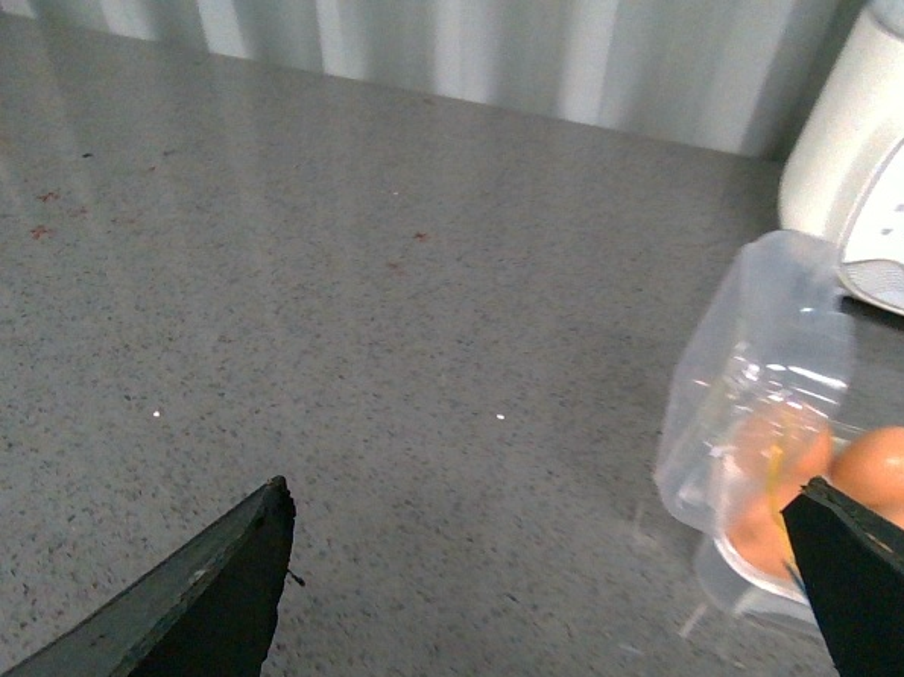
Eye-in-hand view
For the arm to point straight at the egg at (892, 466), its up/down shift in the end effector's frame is 9 cm down.
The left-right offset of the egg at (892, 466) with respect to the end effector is 17 cm right.
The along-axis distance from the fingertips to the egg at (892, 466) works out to 12 cm.
